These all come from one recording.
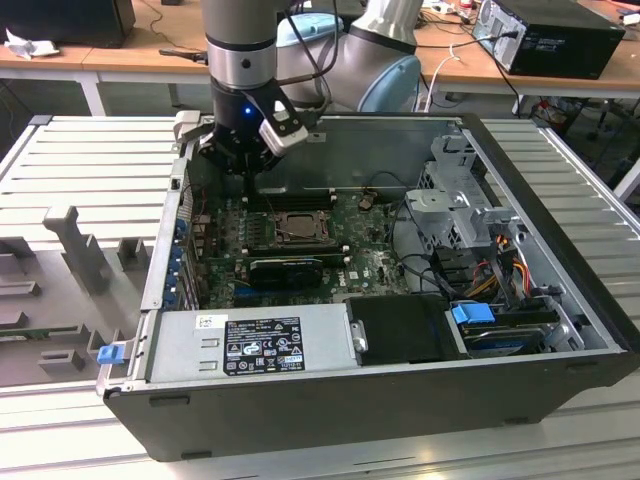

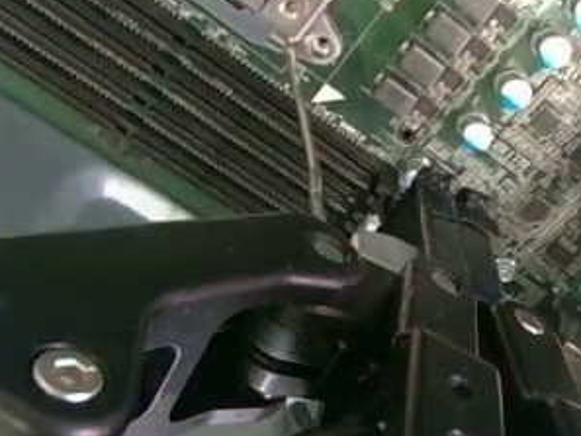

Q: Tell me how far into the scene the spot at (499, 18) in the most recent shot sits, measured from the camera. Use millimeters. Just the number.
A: 189
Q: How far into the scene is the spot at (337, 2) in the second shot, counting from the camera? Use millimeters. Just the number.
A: 194
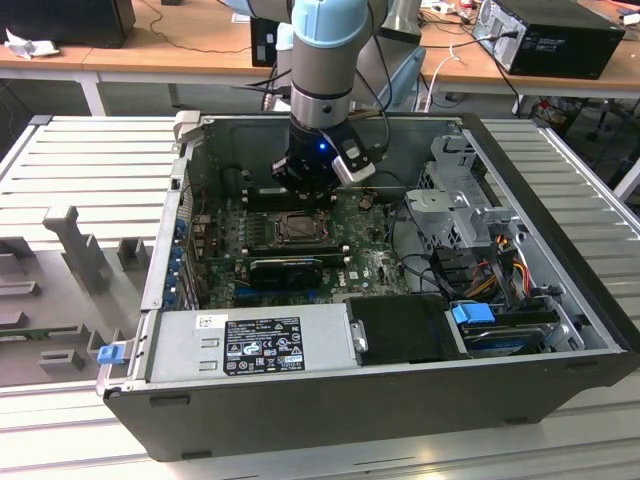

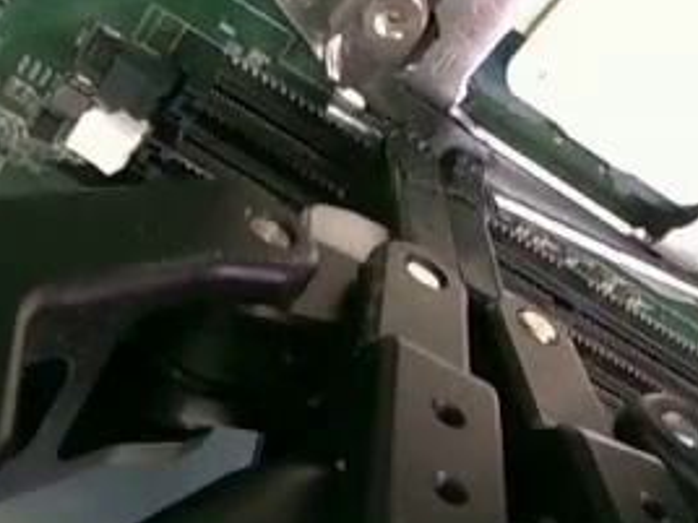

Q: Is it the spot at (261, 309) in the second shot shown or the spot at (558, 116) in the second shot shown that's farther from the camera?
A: spot at (558, 116) in the second shot shown
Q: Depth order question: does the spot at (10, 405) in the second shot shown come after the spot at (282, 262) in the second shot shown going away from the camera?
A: No
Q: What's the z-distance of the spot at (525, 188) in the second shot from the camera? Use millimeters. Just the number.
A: 212
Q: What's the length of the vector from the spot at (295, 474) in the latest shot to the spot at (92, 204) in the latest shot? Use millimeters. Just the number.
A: 33
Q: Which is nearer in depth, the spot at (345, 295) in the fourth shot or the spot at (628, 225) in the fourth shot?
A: spot at (345, 295) in the fourth shot
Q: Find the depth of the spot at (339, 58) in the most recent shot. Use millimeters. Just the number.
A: 146
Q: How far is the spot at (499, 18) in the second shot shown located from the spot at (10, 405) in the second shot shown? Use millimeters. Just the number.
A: 158
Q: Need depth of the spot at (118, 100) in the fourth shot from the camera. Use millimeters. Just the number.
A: 138
